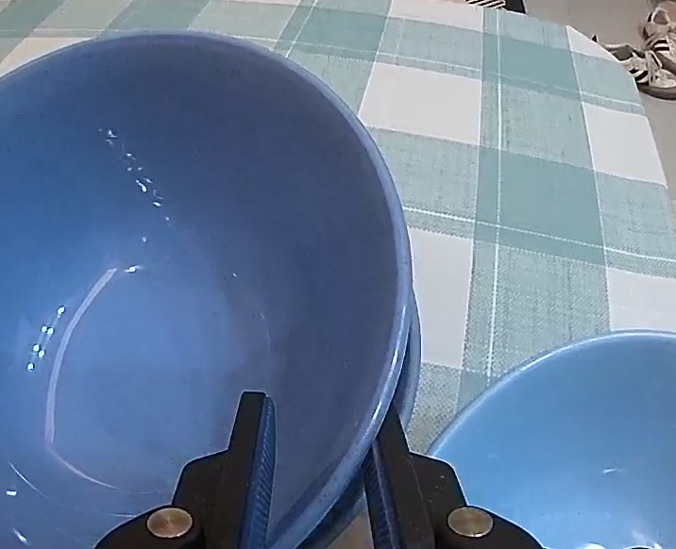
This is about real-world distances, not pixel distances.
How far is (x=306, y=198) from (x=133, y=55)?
79 millimetres

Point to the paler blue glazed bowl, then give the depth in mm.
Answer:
(647, 524), 195 mm

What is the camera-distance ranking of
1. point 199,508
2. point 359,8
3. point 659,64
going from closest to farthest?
point 199,508
point 359,8
point 659,64

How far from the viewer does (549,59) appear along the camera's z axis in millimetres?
441

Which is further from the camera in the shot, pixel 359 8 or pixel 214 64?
pixel 359 8

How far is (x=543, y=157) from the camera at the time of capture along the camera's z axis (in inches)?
14.40

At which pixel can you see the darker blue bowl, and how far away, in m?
[136, 278], 0.207 m

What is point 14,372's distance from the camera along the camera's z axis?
0.608 ft

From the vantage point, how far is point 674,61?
131.8 cm

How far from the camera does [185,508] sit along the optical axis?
81mm

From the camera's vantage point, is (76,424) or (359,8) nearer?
(76,424)

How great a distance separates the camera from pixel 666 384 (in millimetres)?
178

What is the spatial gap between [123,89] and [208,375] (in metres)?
0.10

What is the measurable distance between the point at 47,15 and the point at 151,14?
11.8 cm

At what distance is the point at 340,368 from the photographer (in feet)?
0.48

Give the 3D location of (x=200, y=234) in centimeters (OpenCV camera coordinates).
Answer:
(-4.8, -1.4, 20.0)

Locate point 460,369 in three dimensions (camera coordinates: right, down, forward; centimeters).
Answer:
(5.9, 4.5, 27.1)

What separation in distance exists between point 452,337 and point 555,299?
0.07m

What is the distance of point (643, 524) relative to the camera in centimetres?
19.5
